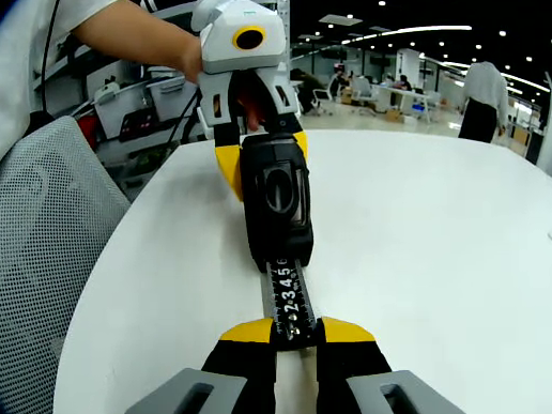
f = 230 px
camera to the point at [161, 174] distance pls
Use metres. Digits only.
0.354
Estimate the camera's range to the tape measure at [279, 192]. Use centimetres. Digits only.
15.2
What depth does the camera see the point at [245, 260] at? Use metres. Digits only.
0.185
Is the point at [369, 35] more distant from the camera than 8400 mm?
Nope.
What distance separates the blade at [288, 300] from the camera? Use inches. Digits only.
5.0
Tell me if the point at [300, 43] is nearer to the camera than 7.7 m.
Yep.
